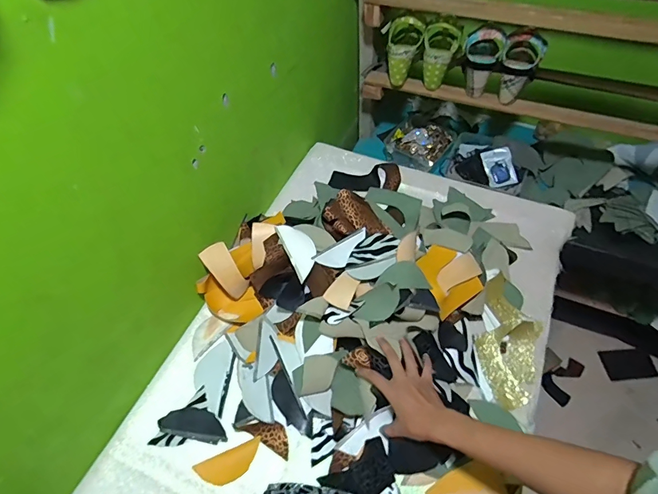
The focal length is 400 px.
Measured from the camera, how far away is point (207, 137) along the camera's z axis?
0.618 meters

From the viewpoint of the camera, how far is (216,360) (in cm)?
69.9

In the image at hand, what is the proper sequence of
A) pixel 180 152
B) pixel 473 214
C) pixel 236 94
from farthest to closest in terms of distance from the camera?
pixel 473 214 > pixel 236 94 > pixel 180 152

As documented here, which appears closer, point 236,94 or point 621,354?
point 236,94

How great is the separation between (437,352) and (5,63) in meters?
0.652

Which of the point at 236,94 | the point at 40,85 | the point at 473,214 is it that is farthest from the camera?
the point at 473,214

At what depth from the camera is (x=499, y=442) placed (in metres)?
0.461

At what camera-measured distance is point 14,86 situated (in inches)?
13.74

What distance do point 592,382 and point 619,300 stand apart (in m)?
0.319

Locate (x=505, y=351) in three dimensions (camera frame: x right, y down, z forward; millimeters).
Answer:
(305, 179, 686)

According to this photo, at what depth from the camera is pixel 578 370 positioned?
4.506 feet

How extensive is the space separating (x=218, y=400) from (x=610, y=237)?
0.934 metres

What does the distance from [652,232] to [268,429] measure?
0.970 metres

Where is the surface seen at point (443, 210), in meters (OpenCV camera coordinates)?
(0.243, -0.077, 0.843)

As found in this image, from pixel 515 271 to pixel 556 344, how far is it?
0.838 metres

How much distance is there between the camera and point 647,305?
119.8cm

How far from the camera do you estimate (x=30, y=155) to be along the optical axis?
1.239 ft

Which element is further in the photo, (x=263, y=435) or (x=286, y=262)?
(x=286, y=262)

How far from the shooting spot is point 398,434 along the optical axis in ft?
1.986

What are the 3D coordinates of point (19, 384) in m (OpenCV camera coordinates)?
(-0.355, 0.157, 0.455)

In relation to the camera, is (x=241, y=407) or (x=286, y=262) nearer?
(x=241, y=407)

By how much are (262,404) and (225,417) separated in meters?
0.070

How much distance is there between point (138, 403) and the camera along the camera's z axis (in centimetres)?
66.8
